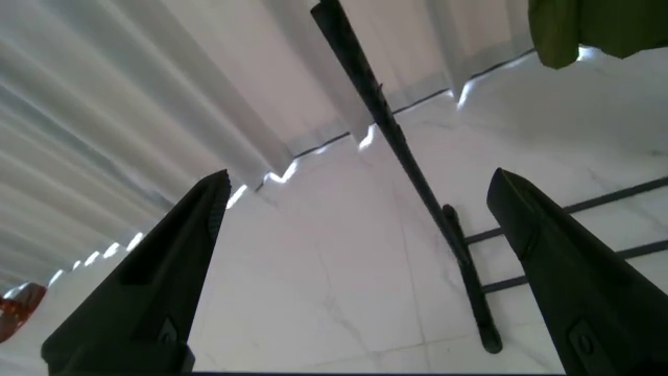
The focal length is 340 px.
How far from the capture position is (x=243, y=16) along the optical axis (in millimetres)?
1108

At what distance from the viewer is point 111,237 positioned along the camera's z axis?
5.941 ft

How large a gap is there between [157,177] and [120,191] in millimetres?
189

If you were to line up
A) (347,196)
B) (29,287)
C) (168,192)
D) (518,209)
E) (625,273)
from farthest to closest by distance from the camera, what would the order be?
(29,287)
(168,192)
(347,196)
(518,209)
(625,273)

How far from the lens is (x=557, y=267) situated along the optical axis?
159 millimetres

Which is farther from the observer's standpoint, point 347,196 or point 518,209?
point 347,196

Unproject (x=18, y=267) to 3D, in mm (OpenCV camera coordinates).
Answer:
(-1820, 448, 1949)

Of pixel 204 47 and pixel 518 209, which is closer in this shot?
pixel 518 209

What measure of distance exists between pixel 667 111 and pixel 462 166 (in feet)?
1.690

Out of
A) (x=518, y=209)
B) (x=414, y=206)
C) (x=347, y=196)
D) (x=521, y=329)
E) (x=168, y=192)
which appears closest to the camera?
(x=518, y=209)

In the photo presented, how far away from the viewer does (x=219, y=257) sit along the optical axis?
142.3 centimetres

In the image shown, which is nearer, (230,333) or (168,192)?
(230,333)

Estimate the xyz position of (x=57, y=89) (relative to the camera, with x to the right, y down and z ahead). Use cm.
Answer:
(-98.3, -36.4, 120.3)

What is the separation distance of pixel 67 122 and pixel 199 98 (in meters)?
0.523

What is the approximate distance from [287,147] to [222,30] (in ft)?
1.822

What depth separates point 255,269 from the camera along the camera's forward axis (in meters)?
1.287

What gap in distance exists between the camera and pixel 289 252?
124.7 centimetres

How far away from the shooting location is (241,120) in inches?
53.84

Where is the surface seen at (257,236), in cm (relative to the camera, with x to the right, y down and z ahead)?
(-30.5, 18.9, 139.2)

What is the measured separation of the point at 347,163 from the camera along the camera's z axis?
139.1cm

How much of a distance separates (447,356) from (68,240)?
1978 mm

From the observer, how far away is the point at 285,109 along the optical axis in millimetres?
1396

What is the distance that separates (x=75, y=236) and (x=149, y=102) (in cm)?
104.5
